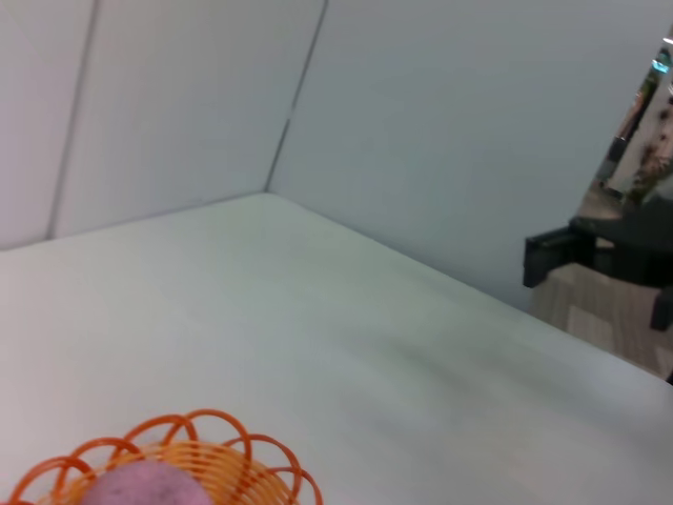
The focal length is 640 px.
The surface at x=116, y=251 is more remote from the camera than the surface at x=157, y=368 by 135 mm.
Measured point to point, the surface at x=116, y=251 and the surface at x=157, y=368 are 173 mm apart.
Between the surface at x=352, y=234 and the surface at x=179, y=389, the one that lies farther from the camera is the surface at x=352, y=234.
Measured from the camera, the farther of the surface at x=186, y=372 and the surface at x=88, y=248 is the surface at x=88, y=248.
The camera is separated from the surface at x=603, y=420 by 610 mm.
